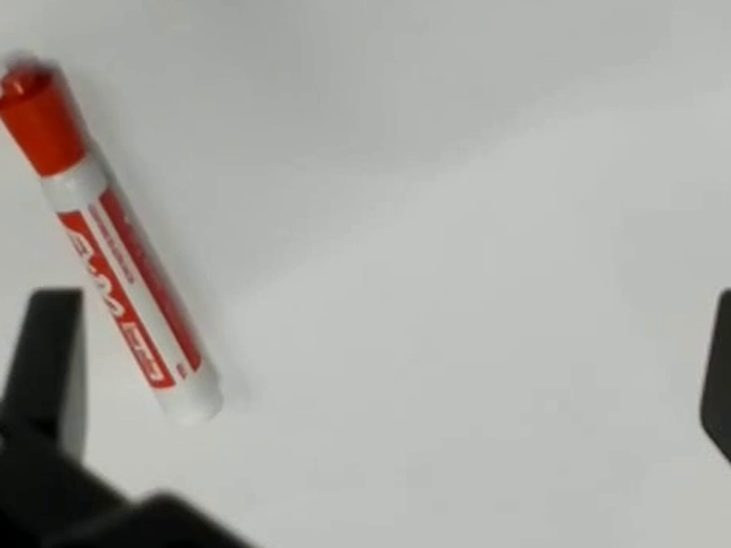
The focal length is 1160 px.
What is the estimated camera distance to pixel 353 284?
13.98 inches

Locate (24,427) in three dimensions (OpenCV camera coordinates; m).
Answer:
(-0.035, 0.016, 0.117)

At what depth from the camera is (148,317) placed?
0.332 m

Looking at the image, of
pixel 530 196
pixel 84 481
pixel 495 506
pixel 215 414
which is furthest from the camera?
pixel 495 506

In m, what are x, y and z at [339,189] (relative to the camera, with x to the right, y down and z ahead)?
(-0.008, -0.025, 0.338)

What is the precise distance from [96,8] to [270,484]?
173mm

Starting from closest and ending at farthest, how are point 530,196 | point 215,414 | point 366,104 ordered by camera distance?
point 366,104, point 530,196, point 215,414

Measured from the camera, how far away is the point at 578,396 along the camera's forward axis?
1.280 feet

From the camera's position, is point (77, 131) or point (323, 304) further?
point (323, 304)

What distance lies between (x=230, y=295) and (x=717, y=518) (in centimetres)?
19.3

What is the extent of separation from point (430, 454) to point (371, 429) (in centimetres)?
2.3

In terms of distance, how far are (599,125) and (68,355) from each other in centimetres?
23.3

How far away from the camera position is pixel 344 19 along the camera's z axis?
31.1 cm

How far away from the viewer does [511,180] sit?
0.344m

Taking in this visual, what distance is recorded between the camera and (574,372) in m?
0.384

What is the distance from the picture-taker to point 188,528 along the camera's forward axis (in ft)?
0.314

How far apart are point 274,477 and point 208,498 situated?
2.4 centimetres

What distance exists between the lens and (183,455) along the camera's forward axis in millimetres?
380

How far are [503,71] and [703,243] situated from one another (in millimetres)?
87

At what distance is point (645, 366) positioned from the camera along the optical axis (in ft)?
1.270

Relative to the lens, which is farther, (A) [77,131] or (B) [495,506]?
(B) [495,506]

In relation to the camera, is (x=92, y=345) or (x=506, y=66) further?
(x=92, y=345)

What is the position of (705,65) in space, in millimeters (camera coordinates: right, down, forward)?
(92, -58, 334)
